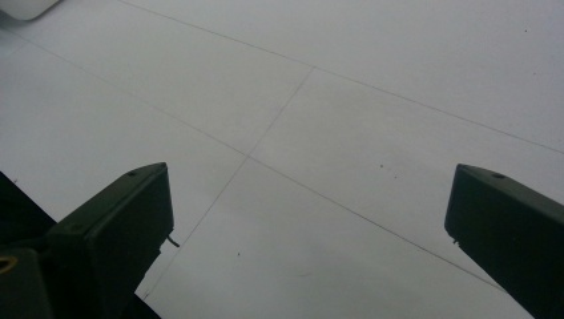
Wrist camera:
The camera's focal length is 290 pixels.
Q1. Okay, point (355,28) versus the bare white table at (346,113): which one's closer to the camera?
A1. The bare white table at (346,113)

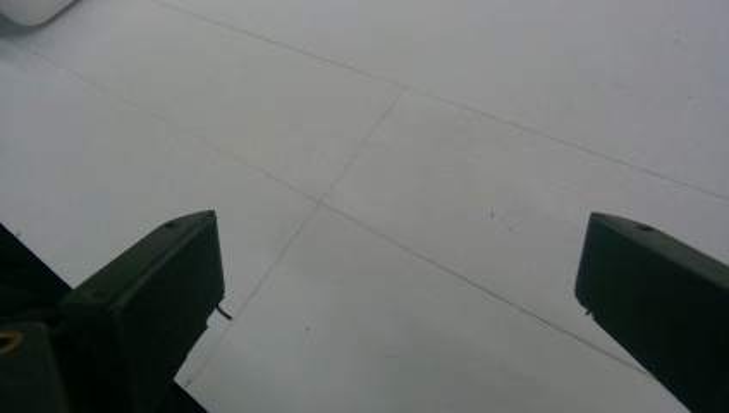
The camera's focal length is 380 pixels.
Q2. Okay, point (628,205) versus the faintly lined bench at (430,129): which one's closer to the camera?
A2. Point (628,205)

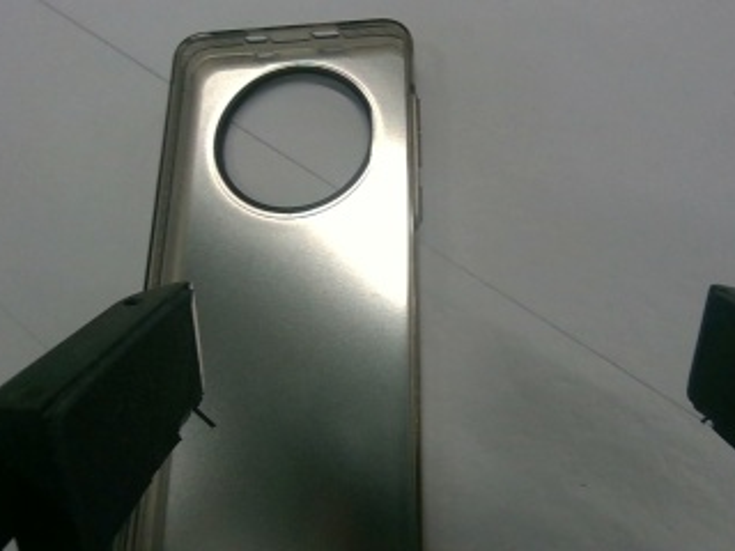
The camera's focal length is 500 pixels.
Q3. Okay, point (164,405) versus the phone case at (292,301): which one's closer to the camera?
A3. Point (164,405)

